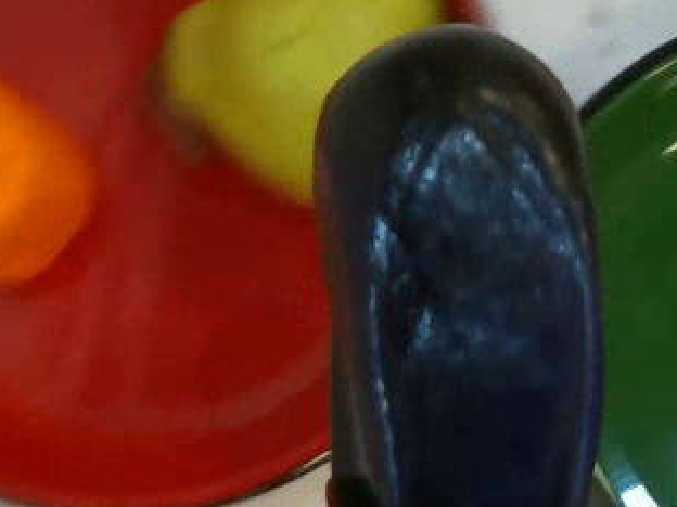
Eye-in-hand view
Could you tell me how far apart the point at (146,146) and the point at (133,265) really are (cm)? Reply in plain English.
Straight line: 4.2 cm.

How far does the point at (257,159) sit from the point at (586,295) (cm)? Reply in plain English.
Approximately 24.4 cm.

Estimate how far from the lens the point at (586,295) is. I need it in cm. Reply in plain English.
That's 15.2 cm.

